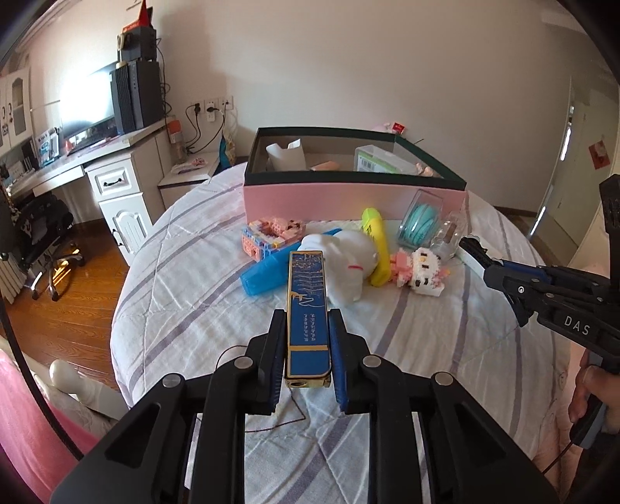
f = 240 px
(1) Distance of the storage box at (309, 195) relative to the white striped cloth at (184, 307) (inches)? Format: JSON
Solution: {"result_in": 6.4}
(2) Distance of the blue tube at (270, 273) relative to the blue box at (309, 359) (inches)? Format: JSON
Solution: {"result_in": 3.8}
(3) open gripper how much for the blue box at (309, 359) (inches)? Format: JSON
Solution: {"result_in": 0.7}
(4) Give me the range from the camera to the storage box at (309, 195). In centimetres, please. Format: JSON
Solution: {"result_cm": 24.5}
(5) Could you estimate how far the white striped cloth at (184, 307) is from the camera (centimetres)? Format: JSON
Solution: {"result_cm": 16.8}
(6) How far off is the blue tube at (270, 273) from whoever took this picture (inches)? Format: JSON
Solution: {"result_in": 7.1}
